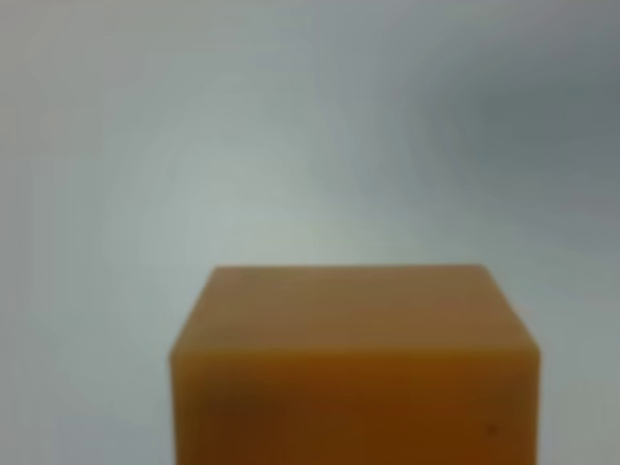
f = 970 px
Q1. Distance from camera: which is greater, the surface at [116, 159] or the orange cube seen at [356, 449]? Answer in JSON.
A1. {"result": "surface at [116, 159]"}

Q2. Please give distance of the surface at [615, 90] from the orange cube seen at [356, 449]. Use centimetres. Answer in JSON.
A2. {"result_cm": 15.5}

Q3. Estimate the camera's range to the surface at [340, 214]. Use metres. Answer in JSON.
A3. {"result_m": 0.247}

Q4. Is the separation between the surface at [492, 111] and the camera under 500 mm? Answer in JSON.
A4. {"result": true}

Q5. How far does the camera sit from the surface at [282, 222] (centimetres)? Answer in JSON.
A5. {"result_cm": 24.9}

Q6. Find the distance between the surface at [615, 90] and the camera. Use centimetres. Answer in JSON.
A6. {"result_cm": 23.3}

